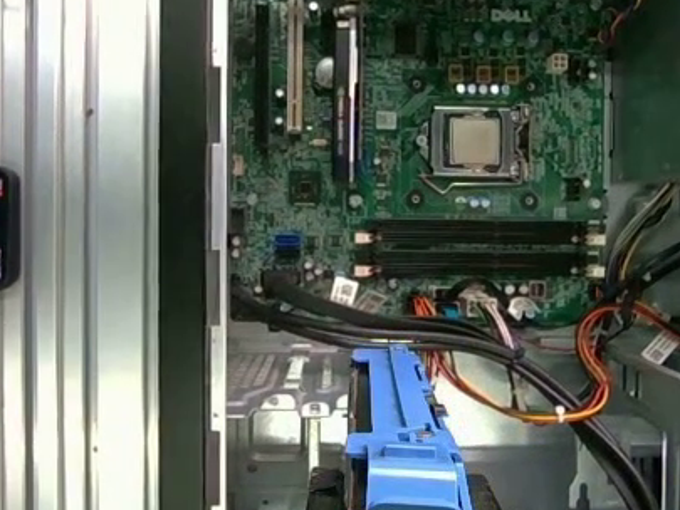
what depth is point (x=209, y=458) at
Use millimetres.

280 millimetres

what depth is point (x=264, y=176) at
Use millimetres.

426 millimetres

Can you tell how far point (x=190, y=437) is from the camera (millimetres)?

276 millimetres

Give the depth of point (x=554, y=291) relative to the camera. Use millimetres.

433 millimetres

Which would the camera see as farther away: point (x=580, y=395) or point (x=214, y=175)?

point (x=580, y=395)

Let me know the depth of point (x=111, y=163). Use millimetres.

444 millimetres

Point (x=209, y=458) and point (x=111, y=163): distance (millimetres)?

240 millimetres

